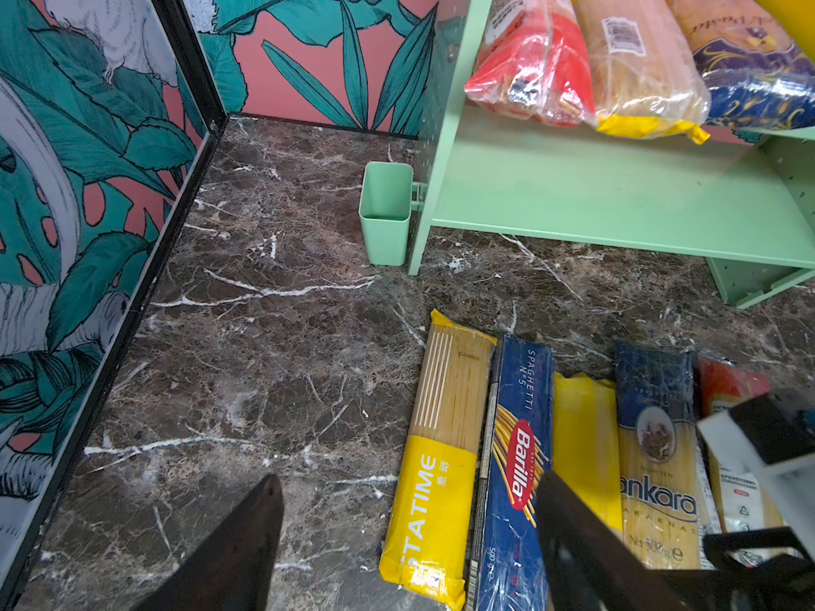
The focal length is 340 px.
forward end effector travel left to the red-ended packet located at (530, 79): 17.1cm
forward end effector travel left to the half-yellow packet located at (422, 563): 11.9cm
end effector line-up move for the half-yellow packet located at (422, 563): 1.6cm right, then 26.3cm down
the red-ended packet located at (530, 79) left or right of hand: right
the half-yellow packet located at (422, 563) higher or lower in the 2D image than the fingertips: lower
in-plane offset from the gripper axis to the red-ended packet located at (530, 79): 7.6cm right, then 10.3cm up
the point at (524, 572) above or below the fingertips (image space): below
